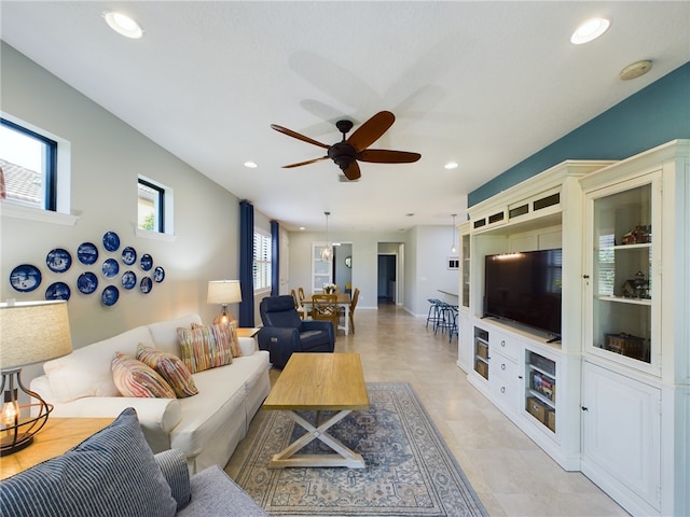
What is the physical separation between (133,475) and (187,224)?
305cm

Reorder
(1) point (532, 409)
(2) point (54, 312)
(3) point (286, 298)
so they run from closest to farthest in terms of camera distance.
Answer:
(2) point (54, 312) → (1) point (532, 409) → (3) point (286, 298)

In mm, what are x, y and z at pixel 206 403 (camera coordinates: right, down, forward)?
(-988, 1034, 2004)

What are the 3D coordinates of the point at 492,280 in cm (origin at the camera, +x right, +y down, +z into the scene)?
(183, 27, 349)

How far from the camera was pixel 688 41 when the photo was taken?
1542 mm

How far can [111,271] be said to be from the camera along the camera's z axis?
234 centimetres

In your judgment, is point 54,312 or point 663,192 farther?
point 663,192

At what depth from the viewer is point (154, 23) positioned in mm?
1426

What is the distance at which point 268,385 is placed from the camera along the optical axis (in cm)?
322

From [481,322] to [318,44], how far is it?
3.31m

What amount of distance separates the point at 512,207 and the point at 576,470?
2.24 meters

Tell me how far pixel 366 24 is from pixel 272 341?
3.71m

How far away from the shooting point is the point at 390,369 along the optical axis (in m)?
4.03

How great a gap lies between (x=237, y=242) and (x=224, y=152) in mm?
2335

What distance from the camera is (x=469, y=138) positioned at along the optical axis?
2664 millimetres

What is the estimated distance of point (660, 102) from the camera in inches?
72.9

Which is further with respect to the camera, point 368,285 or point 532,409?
point 368,285

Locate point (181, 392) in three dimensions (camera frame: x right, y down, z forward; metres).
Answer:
(-1.22, 1.00, 2.10)

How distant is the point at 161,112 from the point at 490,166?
3.42 m

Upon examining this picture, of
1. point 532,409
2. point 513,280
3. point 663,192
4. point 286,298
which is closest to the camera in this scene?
point 663,192

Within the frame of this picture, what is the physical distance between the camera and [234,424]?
222 centimetres

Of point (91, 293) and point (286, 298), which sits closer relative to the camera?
point (91, 293)

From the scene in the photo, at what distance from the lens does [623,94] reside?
6.55 feet
